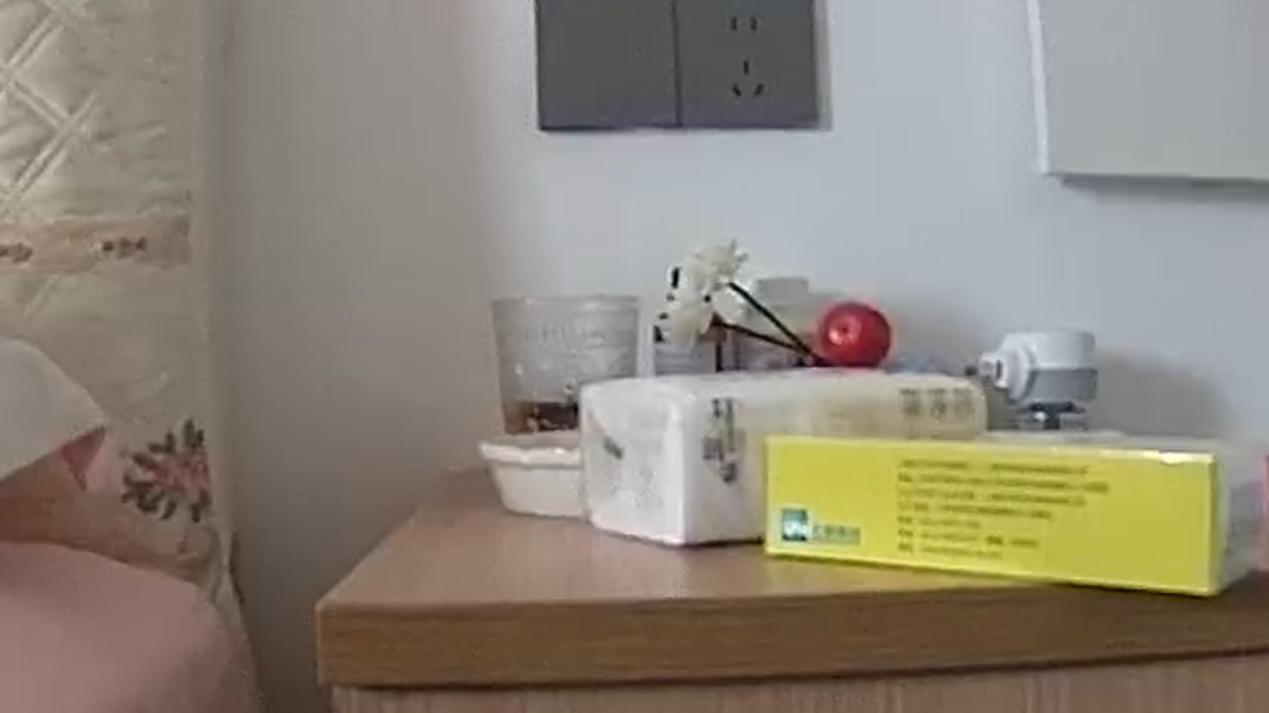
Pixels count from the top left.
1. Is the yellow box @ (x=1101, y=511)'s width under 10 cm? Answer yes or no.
yes
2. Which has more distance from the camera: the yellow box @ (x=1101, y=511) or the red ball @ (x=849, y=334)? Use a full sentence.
Comparing the yellow box @ (x=1101, y=511) and the red ball @ (x=849, y=334), the more distant object is the red ball.
